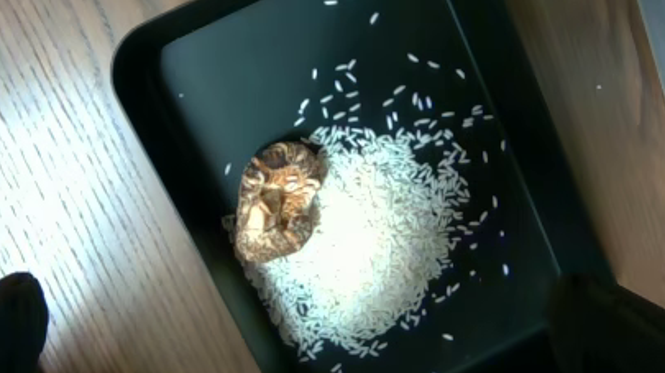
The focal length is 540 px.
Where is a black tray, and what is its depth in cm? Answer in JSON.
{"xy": [212, 69], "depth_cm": 28.5}
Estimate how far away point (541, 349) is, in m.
0.316
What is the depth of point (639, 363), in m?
0.072
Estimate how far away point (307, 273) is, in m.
0.302
